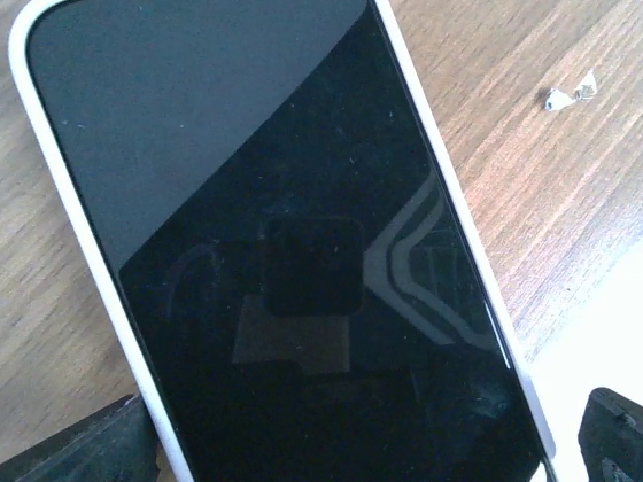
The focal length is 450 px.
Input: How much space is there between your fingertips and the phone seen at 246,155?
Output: It's 2.4 in.
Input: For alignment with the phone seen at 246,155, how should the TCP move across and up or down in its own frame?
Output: Go 1.0 in to the left and 2.0 in up.
